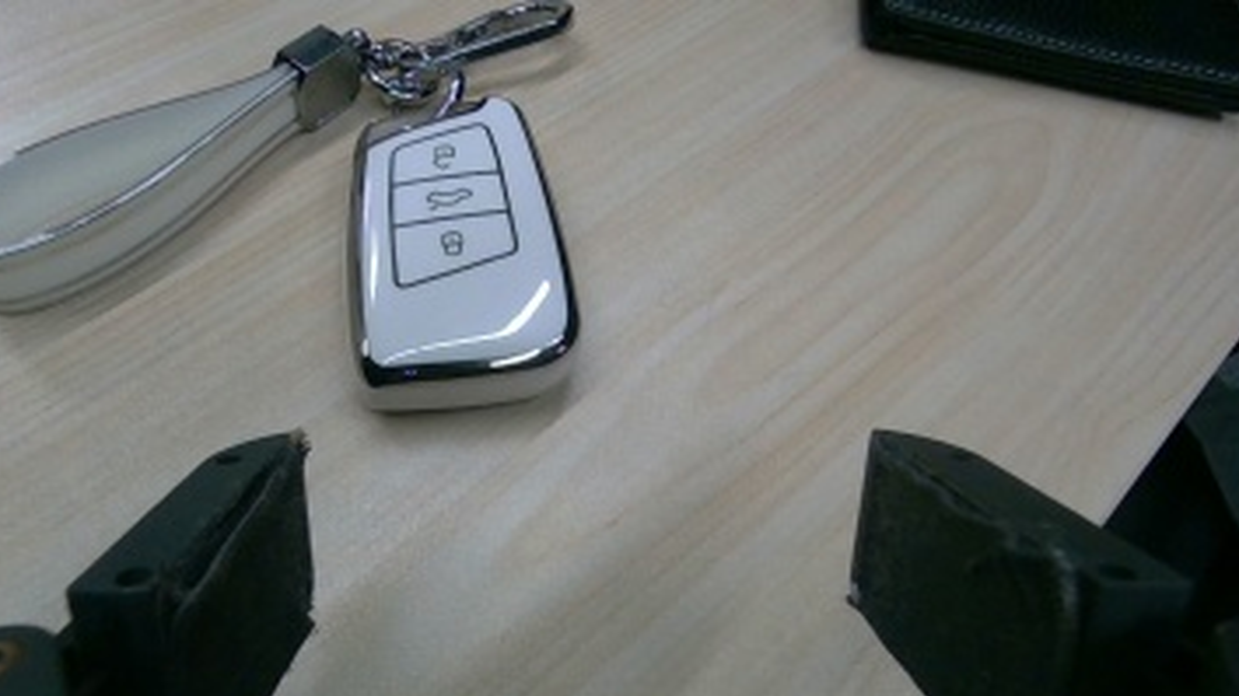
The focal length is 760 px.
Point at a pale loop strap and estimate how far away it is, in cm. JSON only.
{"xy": [57, 218], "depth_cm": 13.8}
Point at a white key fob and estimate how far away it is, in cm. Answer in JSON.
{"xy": [460, 271], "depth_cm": 13.6}
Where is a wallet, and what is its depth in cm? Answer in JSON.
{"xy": [1167, 54], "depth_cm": 19.1}
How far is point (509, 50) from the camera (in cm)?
18.4
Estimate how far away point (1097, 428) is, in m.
0.148
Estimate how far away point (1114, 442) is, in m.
0.147
